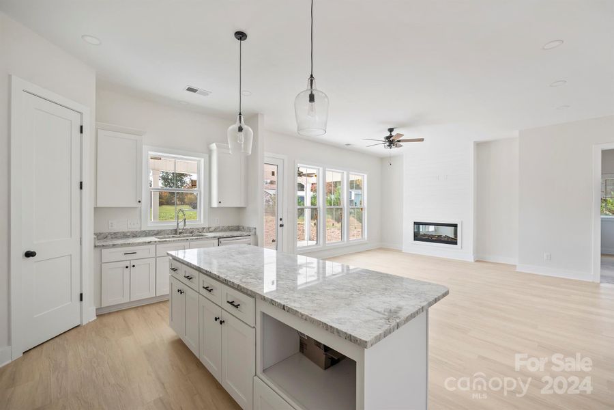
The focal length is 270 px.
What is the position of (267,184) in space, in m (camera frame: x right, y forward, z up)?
(-0.82, 5.47, 0.43)

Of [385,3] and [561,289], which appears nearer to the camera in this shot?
[385,3]

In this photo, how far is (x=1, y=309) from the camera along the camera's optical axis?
221 centimetres

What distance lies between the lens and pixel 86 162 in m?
2.98

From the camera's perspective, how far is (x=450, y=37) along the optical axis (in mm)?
2426

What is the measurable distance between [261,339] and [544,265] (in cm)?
600

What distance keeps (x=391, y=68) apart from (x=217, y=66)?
1.95 meters

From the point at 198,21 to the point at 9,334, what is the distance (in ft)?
10.1

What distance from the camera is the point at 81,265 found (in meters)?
2.94

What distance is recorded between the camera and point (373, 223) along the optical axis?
802 centimetres

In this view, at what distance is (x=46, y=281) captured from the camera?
2.58 metres

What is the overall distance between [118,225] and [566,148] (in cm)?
756

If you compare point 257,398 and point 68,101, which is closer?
point 257,398

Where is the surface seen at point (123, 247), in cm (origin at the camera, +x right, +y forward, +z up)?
(-227, 331, -52)

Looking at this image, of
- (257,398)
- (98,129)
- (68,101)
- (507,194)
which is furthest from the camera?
(507,194)

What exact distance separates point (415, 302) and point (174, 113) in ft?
14.4

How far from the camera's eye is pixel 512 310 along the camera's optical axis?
340 cm

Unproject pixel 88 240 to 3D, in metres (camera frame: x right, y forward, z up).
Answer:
(-2.45, 3.00, -0.40)

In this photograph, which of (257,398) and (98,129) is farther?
(98,129)

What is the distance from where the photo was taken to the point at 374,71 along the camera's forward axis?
307 cm

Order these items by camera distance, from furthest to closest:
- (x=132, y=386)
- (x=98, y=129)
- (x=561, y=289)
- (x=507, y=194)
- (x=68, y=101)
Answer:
(x=507, y=194), (x=561, y=289), (x=98, y=129), (x=68, y=101), (x=132, y=386)

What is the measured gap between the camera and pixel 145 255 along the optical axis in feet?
11.4

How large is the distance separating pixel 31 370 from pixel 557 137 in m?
7.87
